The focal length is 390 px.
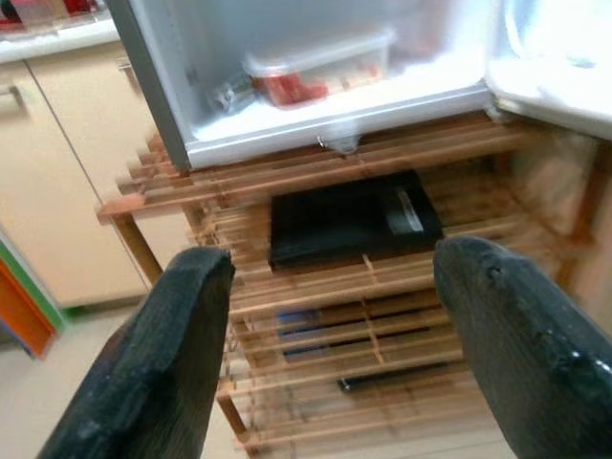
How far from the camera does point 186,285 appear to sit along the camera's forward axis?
7.3 cm

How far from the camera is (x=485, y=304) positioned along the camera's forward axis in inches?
3.00

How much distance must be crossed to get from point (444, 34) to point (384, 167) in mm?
231

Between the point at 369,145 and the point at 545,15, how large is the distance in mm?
217

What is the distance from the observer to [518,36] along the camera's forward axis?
0.291 m

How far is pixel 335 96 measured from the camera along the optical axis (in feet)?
1.616

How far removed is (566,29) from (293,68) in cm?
28.7

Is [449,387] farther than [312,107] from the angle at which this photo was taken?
Yes

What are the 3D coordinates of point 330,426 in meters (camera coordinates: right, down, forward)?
(0.054, 0.430, 0.811)

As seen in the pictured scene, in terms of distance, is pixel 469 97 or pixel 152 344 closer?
pixel 152 344

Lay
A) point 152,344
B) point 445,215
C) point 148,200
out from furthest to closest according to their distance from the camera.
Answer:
point 445,215, point 148,200, point 152,344

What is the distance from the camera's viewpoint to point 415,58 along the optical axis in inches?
21.93

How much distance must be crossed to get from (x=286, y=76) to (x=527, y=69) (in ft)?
0.881

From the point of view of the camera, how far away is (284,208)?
26.20 inches

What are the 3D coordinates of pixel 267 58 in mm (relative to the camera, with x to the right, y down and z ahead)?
(-46, -204, 476)

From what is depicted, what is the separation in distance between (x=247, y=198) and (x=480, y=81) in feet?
0.977

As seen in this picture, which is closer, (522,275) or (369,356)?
(522,275)

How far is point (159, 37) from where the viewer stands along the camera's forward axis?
0.426 m

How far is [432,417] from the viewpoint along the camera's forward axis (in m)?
0.802

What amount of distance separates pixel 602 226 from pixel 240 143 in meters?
0.463

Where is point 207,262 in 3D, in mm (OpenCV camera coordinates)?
(-21, 8, 82)

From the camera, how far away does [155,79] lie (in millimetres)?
424

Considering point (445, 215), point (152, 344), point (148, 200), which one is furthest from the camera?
point (445, 215)
